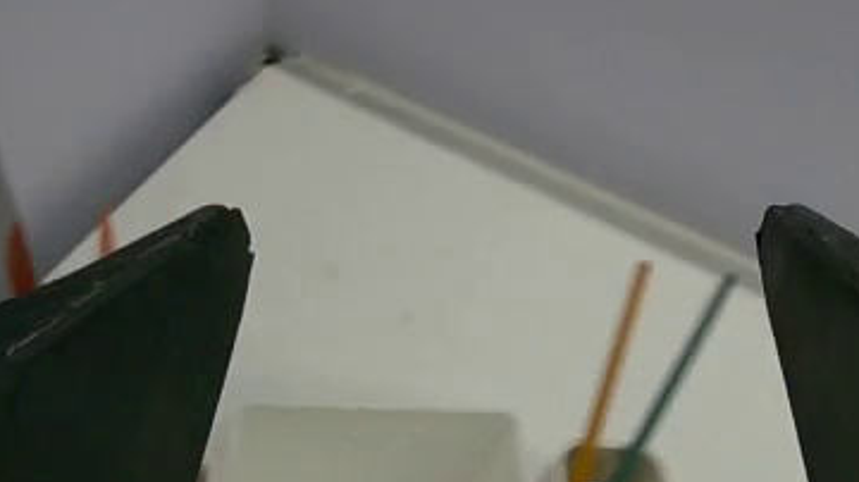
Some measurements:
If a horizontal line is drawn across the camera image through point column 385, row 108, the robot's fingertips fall below it.
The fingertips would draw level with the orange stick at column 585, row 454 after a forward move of 4 centimetres.
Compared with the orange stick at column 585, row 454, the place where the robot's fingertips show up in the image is higher.
